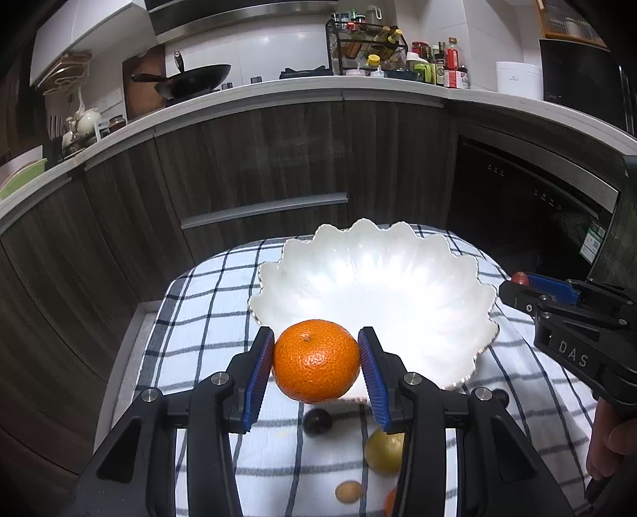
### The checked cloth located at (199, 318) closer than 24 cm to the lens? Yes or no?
no

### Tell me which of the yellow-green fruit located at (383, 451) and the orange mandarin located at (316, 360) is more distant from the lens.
the yellow-green fruit

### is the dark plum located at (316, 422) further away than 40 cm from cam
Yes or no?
no

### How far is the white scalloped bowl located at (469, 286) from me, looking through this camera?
26.6 cm

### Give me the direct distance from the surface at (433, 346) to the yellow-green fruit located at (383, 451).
14.2 cm

